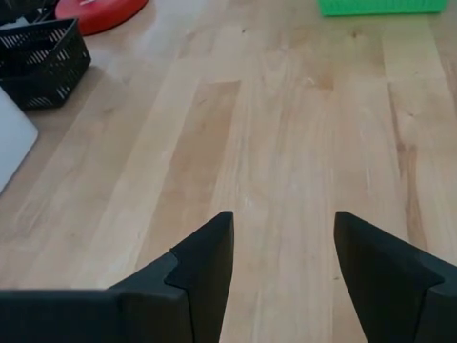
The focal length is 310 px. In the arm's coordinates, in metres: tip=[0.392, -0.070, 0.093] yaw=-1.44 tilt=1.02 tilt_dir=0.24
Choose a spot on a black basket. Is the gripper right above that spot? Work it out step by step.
Black basket: at (55, 55)
Where the gripper would land: (302, 306)
Error right in the picture ≈ -0.247 m
Error up in the picture ≈ 0.261 m
Picture right, in the arm's axes = (cos(yaw), sin(yaw)) = (cos(-1.44), sin(-1.44)) = (0.130, -0.991)
Picture up, in the arm's axes = (-sin(yaw), cos(yaw)) = (0.991, 0.130)
Move = error right × picture right + error up × picture up = -0.247 × (0.130, -0.991) + 0.261 × (0.991, 0.130) = (0.227, 0.279) m
New position = tip + move = (0.392, -0.070) + (0.227, 0.279) = (0.619, 0.209) m
Distance to move = √(0.227² + 0.279²) = 0.360 m
Lined up (within 0.02 m)? 0.360 ≥ 0.02, so no
